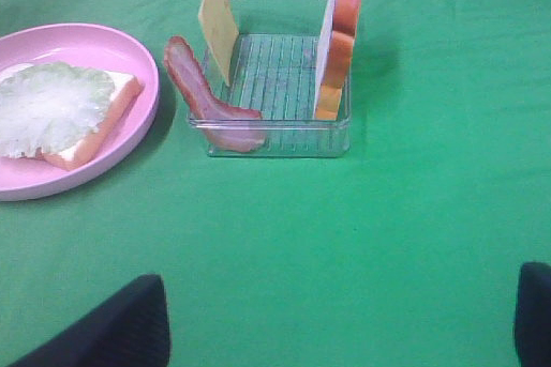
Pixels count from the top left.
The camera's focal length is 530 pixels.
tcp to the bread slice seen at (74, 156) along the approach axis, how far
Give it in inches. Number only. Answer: 12.4
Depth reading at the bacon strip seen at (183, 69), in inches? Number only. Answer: 16.8
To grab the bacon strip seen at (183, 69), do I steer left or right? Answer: left
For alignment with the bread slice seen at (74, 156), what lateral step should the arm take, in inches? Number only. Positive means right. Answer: -8.1
